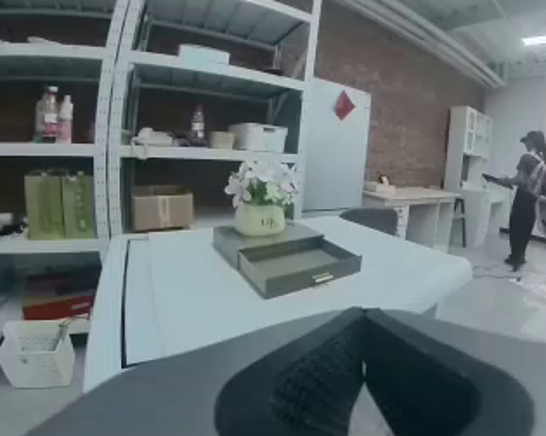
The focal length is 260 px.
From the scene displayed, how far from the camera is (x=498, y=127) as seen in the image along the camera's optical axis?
10.357 feet

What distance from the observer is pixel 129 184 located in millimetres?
1699

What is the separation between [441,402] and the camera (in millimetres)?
58

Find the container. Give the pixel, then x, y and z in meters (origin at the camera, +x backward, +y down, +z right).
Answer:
(297, 262), at (-0.628, 0.106, 0.055)

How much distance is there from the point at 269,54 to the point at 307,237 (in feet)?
5.788

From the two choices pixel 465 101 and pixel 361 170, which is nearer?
pixel 361 170

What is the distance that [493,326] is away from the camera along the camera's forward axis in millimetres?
1386

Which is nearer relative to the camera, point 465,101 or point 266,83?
point 266,83

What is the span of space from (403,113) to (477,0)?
1.589 meters

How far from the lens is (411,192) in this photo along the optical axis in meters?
2.320

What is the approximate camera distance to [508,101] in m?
2.912

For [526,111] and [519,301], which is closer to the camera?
[519,301]

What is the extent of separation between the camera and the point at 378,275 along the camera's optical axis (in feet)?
1.814

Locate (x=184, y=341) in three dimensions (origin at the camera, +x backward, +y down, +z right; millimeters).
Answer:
(-367, 172, -128)

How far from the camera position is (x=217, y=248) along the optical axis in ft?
2.336

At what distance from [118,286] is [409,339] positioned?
21.84 inches

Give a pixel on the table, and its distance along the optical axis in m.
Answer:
(196, 288), 0.514 m

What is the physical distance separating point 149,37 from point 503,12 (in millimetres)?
3128

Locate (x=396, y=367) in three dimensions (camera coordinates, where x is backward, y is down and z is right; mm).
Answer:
(-83, 56, 41)
